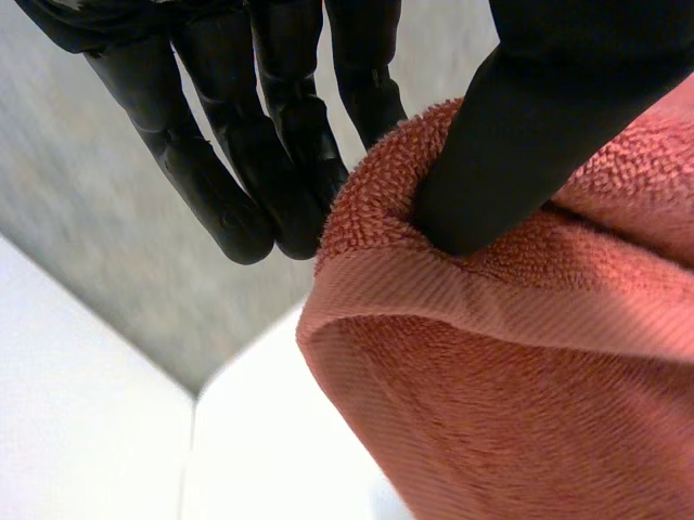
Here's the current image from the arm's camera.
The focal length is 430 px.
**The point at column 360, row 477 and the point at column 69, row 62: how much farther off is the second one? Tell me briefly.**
It's 0.16 m deeper.

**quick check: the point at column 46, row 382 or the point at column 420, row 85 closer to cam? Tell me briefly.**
I'd say the point at column 46, row 382.

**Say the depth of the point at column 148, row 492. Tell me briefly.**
0.45 m from the camera.

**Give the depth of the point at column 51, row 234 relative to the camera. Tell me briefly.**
Roughly 0.56 m from the viewpoint.

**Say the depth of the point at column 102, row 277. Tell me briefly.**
0.60 m, roughly.

